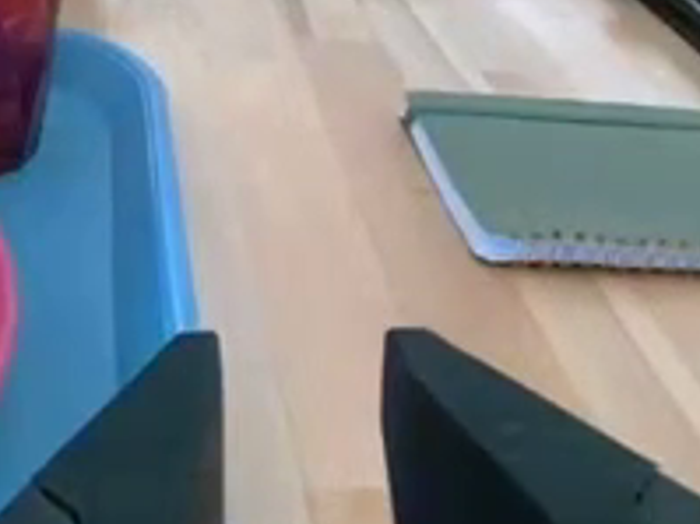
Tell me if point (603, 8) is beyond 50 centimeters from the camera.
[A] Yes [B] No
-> [A] Yes
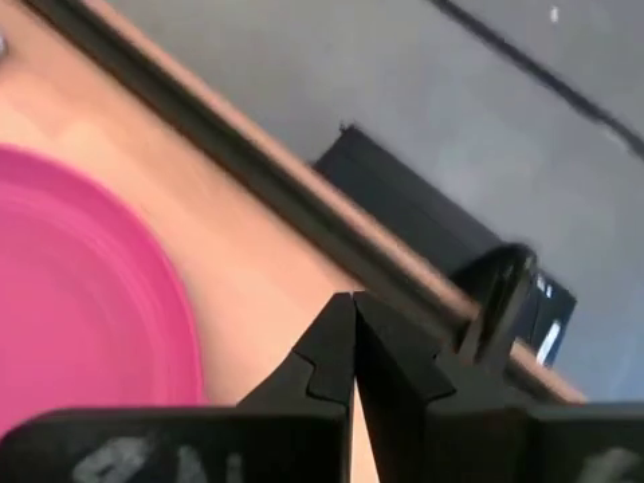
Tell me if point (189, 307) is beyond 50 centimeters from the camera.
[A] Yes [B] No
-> [B] No
